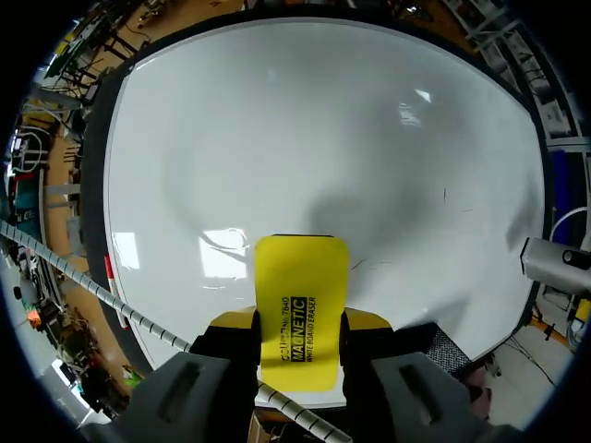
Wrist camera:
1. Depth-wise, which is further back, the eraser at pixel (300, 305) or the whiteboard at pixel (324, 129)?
whiteboard
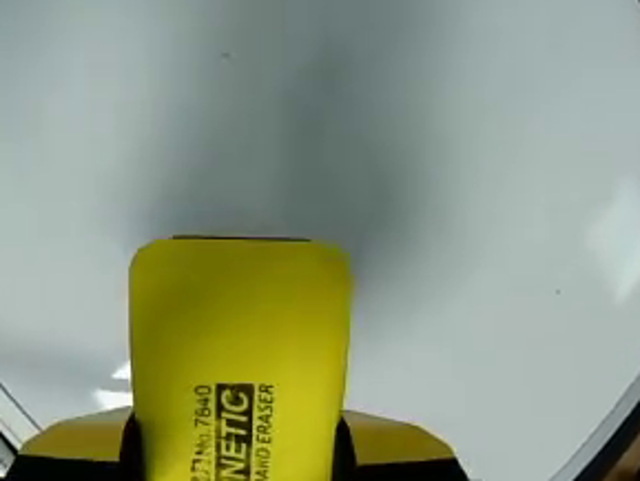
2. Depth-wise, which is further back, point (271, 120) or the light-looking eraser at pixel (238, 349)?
point (271, 120)
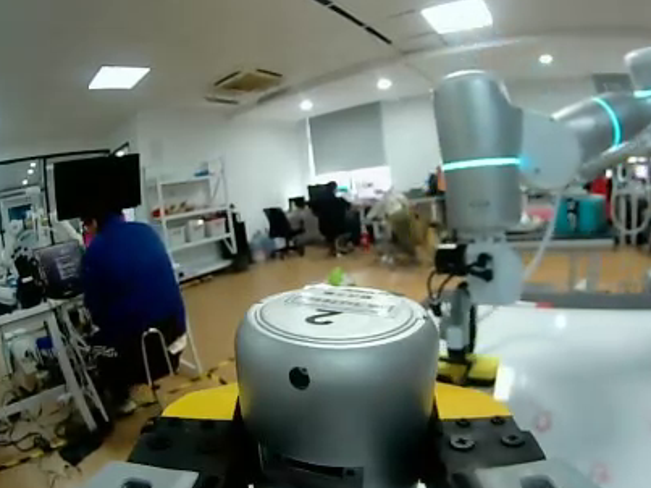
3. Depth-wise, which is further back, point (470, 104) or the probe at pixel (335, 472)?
point (470, 104)
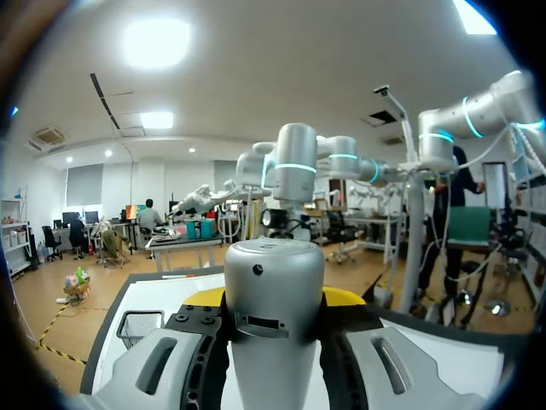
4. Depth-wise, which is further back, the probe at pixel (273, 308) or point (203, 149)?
point (203, 149)
